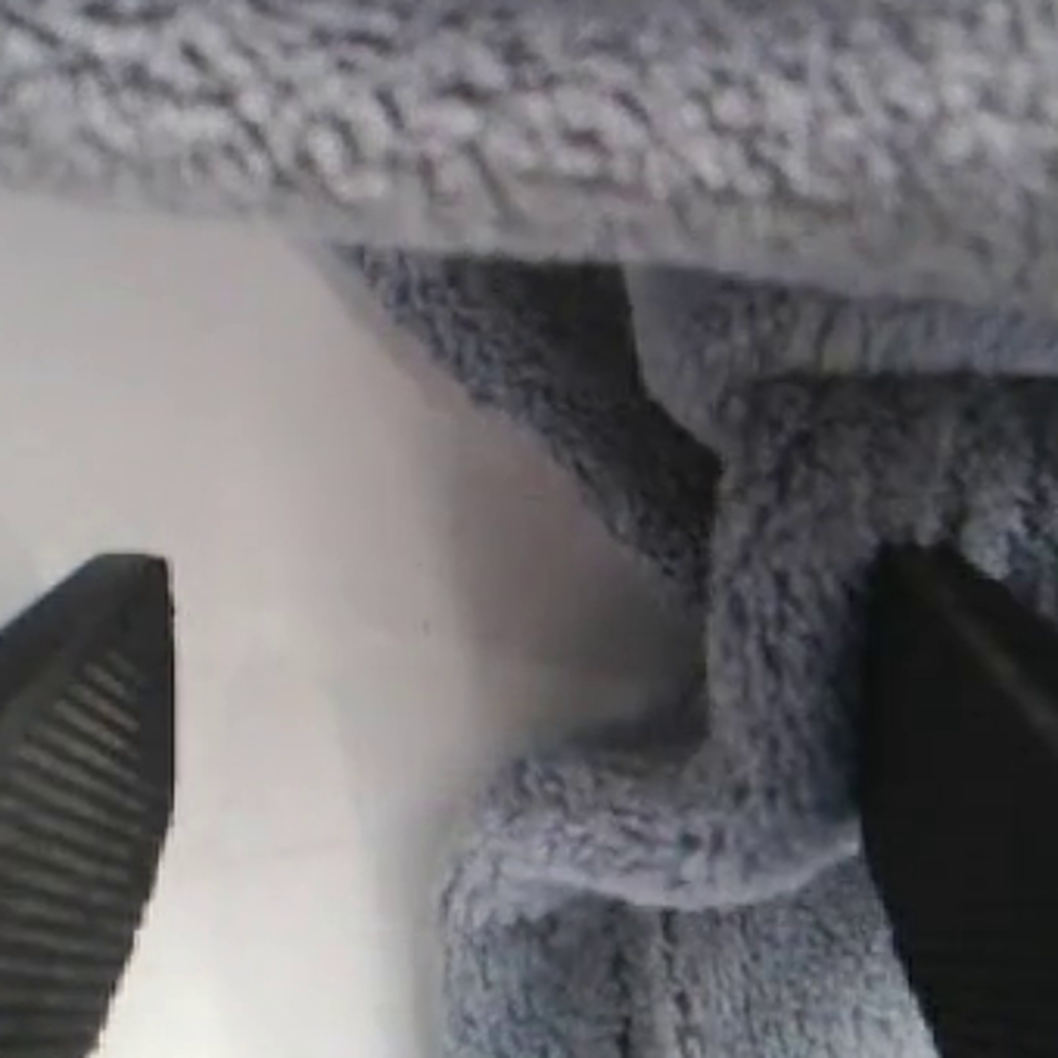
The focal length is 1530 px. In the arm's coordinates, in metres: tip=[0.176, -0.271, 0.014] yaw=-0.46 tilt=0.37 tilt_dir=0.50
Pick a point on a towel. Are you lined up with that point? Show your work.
Towel: at (903, 88)
Spot straight below the gripper: (458, 622)
Offset right in the image ≈ 0.007 m
Offset up in the image ≈ 0.045 m
Image right, in the arm's axes = (cos(yaw), sin(yaw)) = (cos(-0.46), sin(-0.46)) = (0.896, -0.444)
Image up, in the arm's axes = (-sin(yaw), cos(yaw)) = (0.444, 0.896)
Move = offset right × image right + offset up × image up = 0.007 × (0.896, -0.444) + 0.045 × (0.444, 0.896) = (0.026, 0.037) m
New position = tip + move = (0.176, -0.271) + (0.026, 0.037) = (0.202, -0.234) m
Distance to move = √(0.026² + 0.037²) = 0.045 m
Lined up (within 0.02 m)? 0.045 ≥ 0.02, so no
